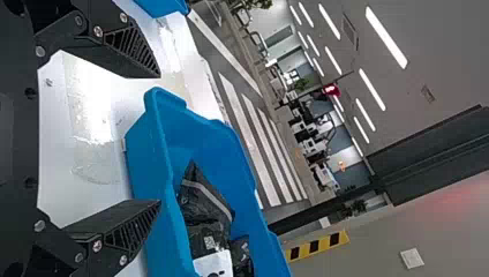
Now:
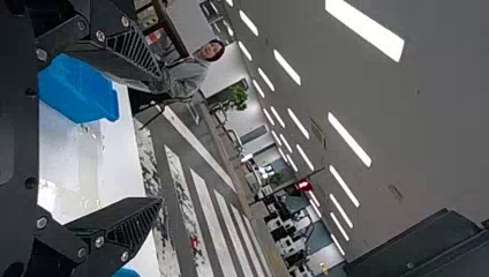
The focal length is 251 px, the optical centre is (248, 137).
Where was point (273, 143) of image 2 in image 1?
[299, 46]
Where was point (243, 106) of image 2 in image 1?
[269, 3]
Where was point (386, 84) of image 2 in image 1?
out of view
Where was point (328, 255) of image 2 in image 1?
[347, 156]
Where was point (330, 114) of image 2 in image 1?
[368, 9]
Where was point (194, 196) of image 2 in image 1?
[225, 100]
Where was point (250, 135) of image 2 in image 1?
[275, 37]
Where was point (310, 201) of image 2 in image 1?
[334, 106]
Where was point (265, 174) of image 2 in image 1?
[290, 80]
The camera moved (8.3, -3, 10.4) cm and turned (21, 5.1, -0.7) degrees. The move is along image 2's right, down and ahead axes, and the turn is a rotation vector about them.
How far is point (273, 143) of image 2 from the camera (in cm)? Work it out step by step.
Same point in image 1: (299, 46)
Lens distortion: small
Without the rotation = (299, 46) rotated by (-21, -5.1, 0.7) degrees = (274, 143)
Parallax in x = 274 - 273 = 1 px, too small to triangulate
Depth: about 828.7 cm
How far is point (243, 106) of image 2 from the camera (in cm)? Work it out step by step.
Same point in image 1: (269, 3)
Lens distortion: small
Without the rotation = (269, 3) rotated by (-21, -5.1, 0.7) degrees = (246, 106)
Parallax in x = 246 - 243 = 3 px, too small to triangulate
Depth: about 821.5 cm
